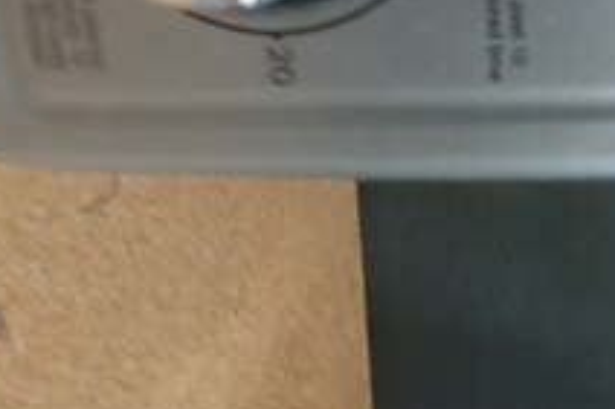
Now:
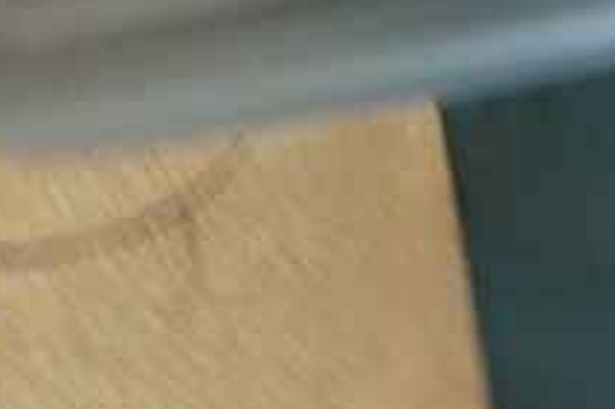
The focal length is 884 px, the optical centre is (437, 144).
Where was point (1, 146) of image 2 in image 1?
[21, 166]
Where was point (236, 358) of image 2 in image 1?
[146, 251]
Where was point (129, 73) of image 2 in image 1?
[114, 139]
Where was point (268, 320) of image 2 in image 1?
[177, 219]
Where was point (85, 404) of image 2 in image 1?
[17, 285]
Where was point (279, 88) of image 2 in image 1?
[212, 163]
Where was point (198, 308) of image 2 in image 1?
[117, 208]
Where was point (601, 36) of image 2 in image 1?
[409, 165]
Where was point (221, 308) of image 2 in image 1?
[137, 209]
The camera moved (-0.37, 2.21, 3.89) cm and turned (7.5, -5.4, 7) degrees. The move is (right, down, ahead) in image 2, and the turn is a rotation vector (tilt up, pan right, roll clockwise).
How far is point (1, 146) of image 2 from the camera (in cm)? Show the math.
Match in image 1: (21, 166)
Lens distortion: small
Corrected for the turn = (21, 166) rotated by (-7.5, 5.4, -7) degrees = (126, 324)
Disparity in y = 324 - 146 = 178 px
Pixels from centre = 324 - 144 = 180 px
Depth = (focal length × move down - pixels from centre × move ahead) / disparity = (884 × 2.21 - 180 × 3.89) / 178 = (1953.64 - 700.2) / 178 = 1253.44 / 178 = 7.0 cm
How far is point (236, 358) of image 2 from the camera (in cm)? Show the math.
Match in image 1: (146, 251)
Lens distortion: small
Corrected for the turn = (146, 251) rotated by (-7.5, 5.4, -7) degrees = (251, 397)
Disparity in y = 397 - 358 = 39 px
Pixels from centre = 397 - 144 = 253 px
Depth = (focal length × move down - pixels from centre × move ahead) / disparity = (884 × 2.21 - 253 × 3.89) / 39 = (1953.64 - 984.17) / 39 = 969.47 / 39 = 24.9 cm
